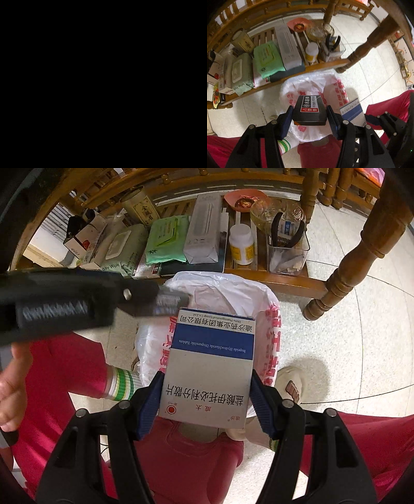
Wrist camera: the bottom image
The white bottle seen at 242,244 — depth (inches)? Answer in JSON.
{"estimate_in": 10.3}
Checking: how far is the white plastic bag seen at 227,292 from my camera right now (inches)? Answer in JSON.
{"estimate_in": 10.9}
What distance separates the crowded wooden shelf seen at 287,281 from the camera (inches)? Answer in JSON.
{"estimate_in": 11.6}
